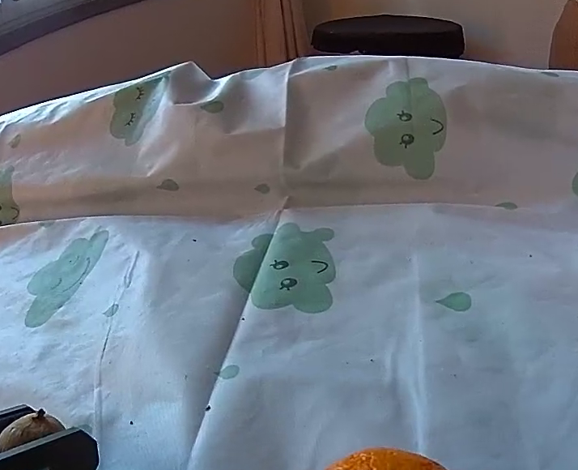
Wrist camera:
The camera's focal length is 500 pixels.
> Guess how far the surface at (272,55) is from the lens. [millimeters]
It's about 2214 millimeters away.
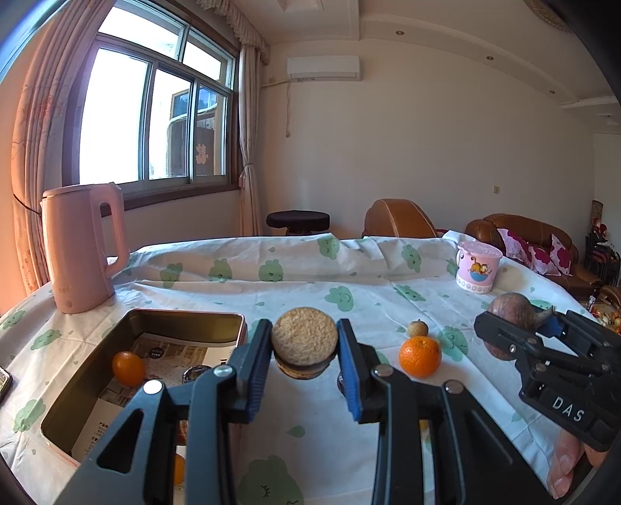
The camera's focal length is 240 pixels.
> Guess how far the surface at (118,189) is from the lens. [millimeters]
It's about 296 millimeters away.
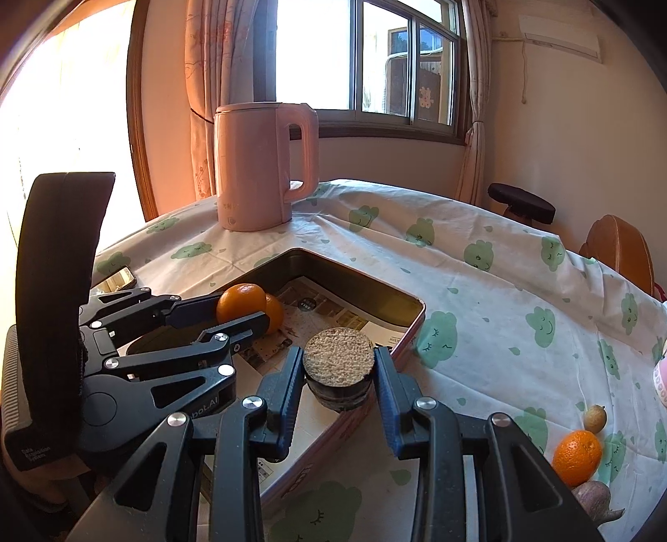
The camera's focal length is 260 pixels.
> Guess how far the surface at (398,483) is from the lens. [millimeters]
It's about 122 millimeters away.
